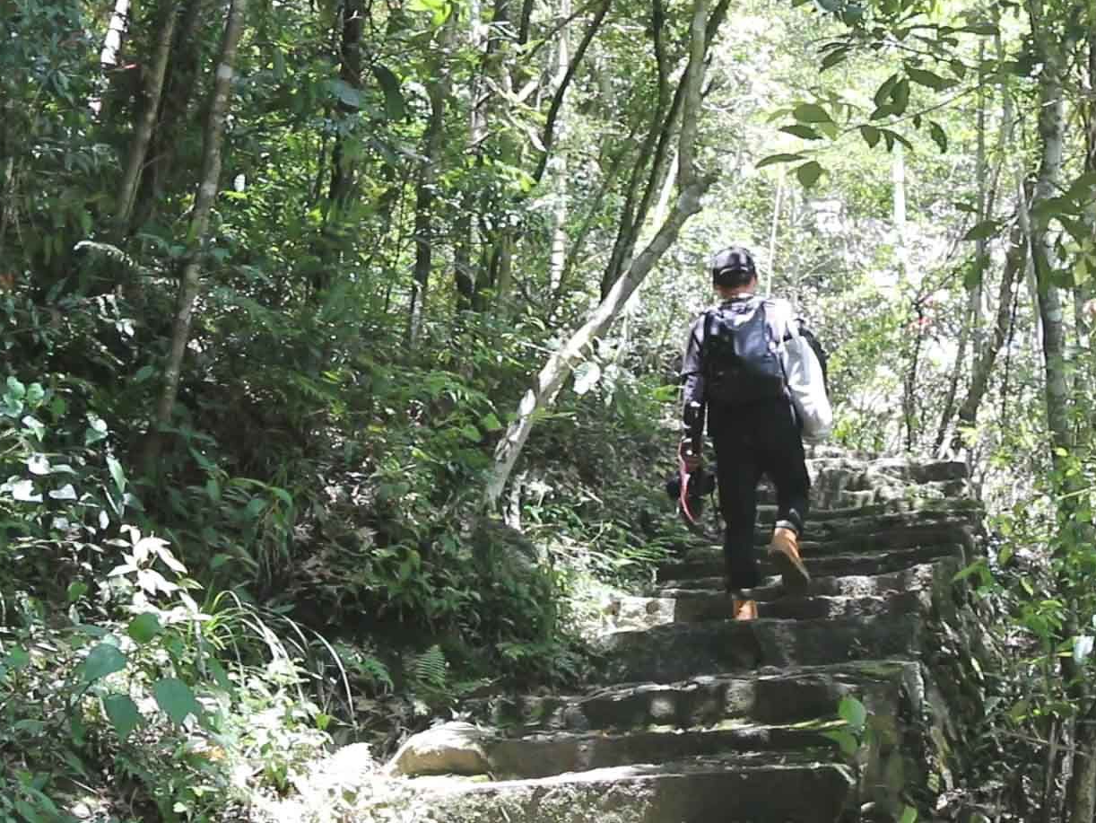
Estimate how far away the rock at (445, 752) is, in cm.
502.3
